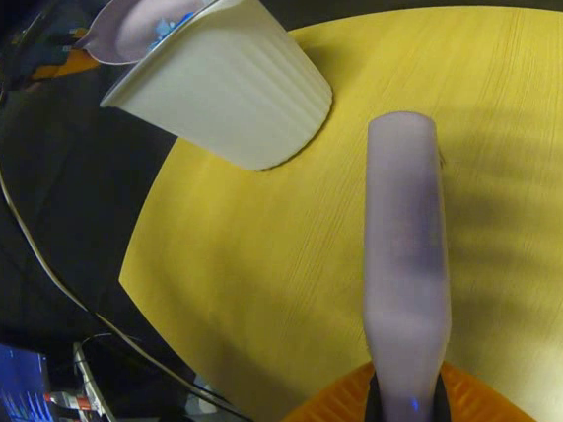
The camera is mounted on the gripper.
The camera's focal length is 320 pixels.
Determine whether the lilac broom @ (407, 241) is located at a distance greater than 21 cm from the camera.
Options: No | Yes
No

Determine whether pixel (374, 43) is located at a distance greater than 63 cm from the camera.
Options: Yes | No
No

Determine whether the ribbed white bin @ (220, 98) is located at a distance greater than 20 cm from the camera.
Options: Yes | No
Yes

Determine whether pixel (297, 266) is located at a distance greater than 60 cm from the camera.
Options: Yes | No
No

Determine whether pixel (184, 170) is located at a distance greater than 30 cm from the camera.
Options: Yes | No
Yes

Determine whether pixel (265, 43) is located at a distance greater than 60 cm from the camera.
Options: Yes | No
No

